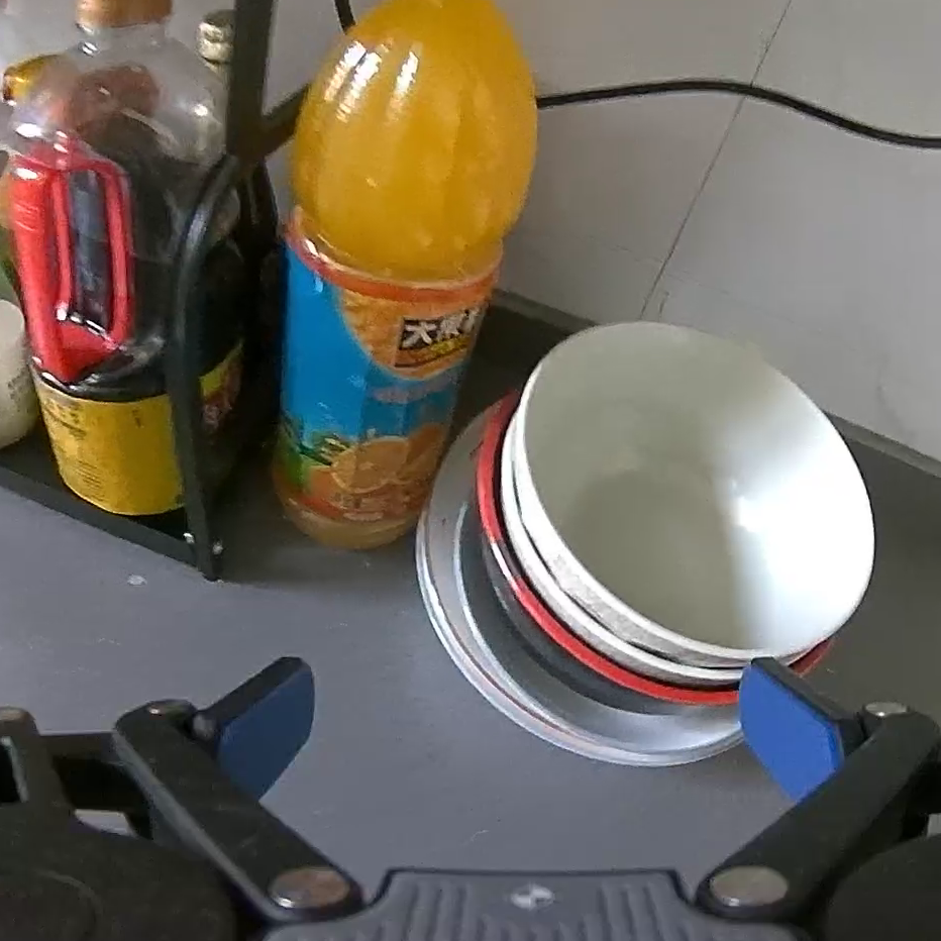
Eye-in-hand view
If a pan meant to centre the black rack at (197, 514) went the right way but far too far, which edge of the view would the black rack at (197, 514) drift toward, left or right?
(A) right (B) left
A

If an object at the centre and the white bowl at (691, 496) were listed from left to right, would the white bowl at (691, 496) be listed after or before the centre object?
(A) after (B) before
A

